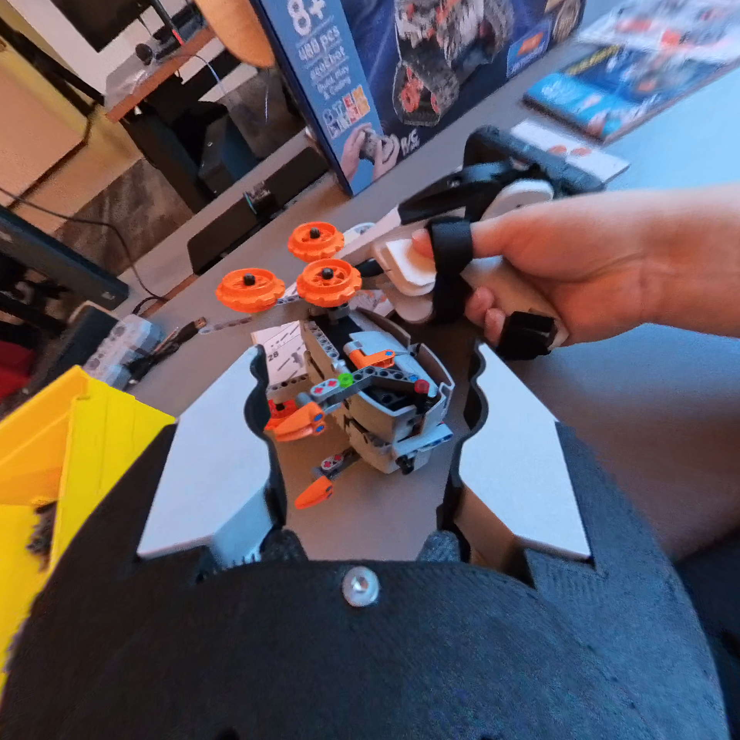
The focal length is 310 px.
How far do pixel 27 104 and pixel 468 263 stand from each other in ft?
25.109

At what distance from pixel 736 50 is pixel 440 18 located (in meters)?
0.250

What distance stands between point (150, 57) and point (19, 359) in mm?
2149

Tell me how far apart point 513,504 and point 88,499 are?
0.266 metres

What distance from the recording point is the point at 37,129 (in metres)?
4.710

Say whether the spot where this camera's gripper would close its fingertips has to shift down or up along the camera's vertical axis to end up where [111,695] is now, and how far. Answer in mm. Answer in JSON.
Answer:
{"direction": "down", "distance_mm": 56}

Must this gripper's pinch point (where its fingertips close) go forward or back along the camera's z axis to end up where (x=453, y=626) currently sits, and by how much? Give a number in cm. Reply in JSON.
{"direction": "back", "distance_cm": 10.7}

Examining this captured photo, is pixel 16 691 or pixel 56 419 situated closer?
pixel 16 691

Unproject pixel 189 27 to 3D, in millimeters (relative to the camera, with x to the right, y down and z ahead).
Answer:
(-655, -1243, 1129)

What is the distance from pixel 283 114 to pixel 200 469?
10.124 ft

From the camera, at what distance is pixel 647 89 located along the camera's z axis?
27.7 cm

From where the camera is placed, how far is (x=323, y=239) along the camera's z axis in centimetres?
21.5

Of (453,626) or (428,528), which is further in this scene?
(428,528)

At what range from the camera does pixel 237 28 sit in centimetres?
30.9

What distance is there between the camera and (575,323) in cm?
16.8

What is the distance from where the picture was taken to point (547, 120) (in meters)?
0.314

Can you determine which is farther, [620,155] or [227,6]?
[227,6]

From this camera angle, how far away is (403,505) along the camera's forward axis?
21.1cm

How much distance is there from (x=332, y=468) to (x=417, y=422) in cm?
6.3

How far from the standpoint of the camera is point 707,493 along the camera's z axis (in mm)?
156

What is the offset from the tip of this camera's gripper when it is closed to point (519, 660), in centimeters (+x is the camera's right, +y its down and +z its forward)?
(2.1, 5.4, -11.0)

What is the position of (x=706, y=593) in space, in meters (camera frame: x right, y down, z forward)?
(0.143, 0.095, 0.132)

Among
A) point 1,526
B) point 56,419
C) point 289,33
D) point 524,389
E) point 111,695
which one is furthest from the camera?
point 1,526

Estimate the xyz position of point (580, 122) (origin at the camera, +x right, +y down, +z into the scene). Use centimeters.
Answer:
(19.5, -22.9, 28.7)

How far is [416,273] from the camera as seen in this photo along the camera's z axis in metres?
0.188

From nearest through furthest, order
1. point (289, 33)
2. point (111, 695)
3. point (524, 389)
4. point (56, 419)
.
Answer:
point (111, 695)
point (524, 389)
point (289, 33)
point (56, 419)

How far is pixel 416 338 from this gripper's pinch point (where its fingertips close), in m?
0.119
